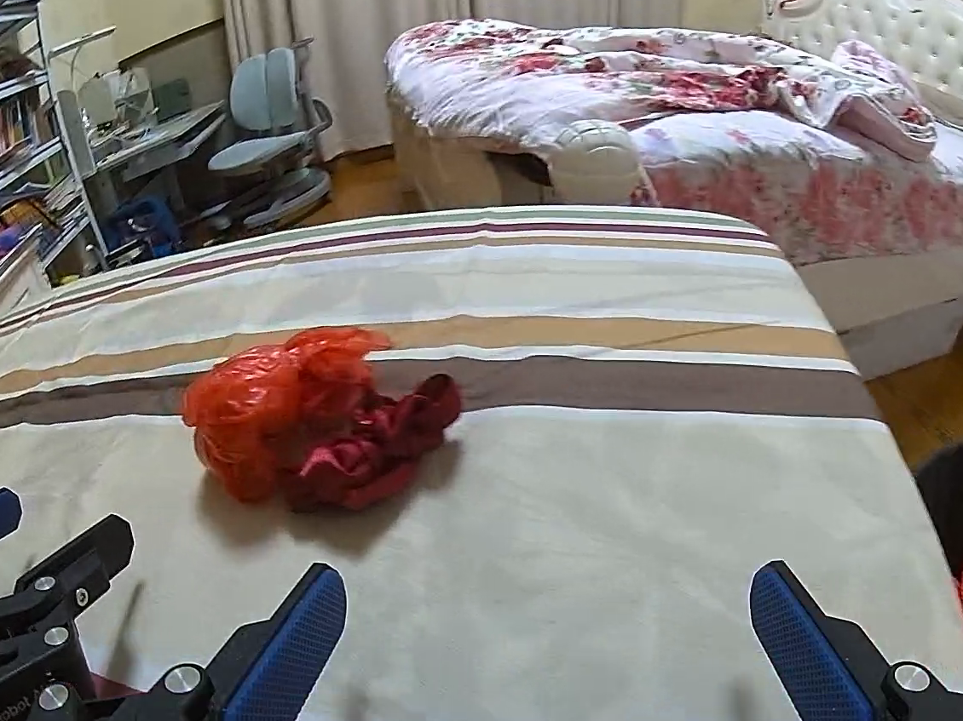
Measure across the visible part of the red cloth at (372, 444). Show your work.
Real span ≈ 2.7 cm
Endpoints: (351, 422), (410, 482)
Span in pixels = √((410 − 351)² + (482 − 422)²) = 84 px
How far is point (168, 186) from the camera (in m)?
1.842
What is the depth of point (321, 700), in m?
0.115
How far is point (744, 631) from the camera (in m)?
0.129
